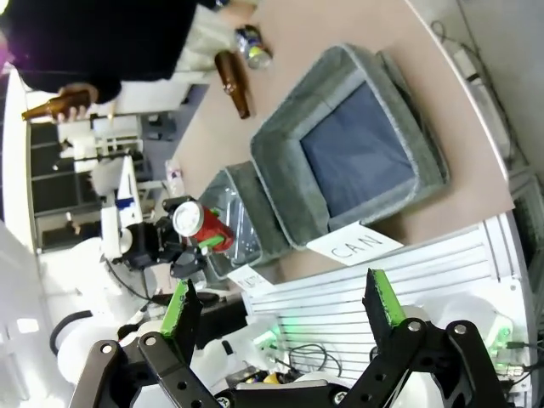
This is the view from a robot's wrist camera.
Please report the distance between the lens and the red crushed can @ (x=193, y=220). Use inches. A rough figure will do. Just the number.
17
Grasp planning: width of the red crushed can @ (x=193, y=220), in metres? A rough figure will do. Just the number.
0.05
